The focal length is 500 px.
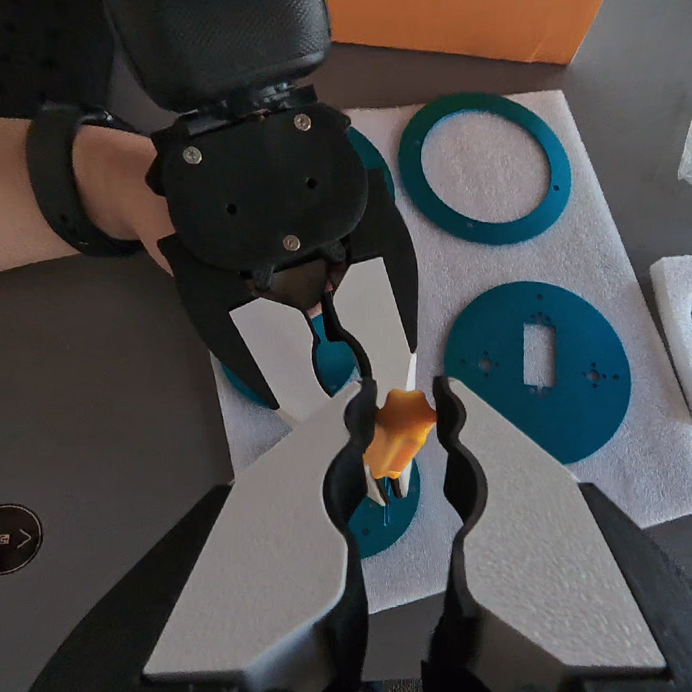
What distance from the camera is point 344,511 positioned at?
0.328 ft

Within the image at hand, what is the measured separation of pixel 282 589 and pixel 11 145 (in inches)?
10.39

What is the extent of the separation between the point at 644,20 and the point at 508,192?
21.3 centimetres

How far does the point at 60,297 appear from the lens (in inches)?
12.39

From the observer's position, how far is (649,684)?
5.1 cm

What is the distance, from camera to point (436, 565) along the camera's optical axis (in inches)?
9.96

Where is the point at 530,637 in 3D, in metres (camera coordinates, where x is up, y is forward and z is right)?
(-0.039, 0.058, 0.025)

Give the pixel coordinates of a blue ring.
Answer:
[484, 170]

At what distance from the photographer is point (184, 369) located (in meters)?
0.299

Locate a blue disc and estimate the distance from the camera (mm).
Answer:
(385, 532), 257 mm

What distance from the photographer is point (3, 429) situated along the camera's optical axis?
28.5cm

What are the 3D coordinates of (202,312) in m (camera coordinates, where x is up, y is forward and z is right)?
(0.010, 0.198, -0.050)

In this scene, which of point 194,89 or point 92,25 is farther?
point 92,25

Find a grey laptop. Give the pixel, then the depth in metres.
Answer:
(45, 478), 0.275 metres

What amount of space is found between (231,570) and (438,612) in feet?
0.700

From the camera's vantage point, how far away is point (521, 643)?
2.28 inches

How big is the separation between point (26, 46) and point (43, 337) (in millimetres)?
177

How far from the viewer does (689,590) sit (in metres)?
0.062

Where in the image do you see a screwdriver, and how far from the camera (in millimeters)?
(398, 439), 140 millimeters
